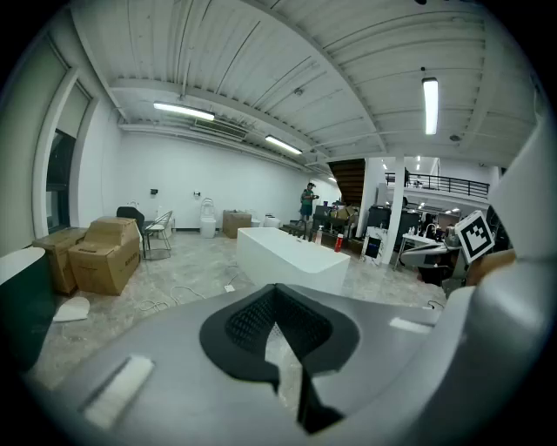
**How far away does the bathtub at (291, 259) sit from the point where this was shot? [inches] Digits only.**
44.2

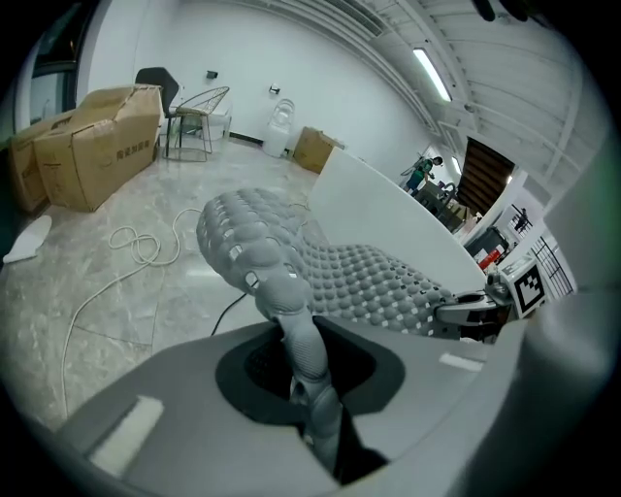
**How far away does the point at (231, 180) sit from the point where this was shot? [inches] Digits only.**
43.5

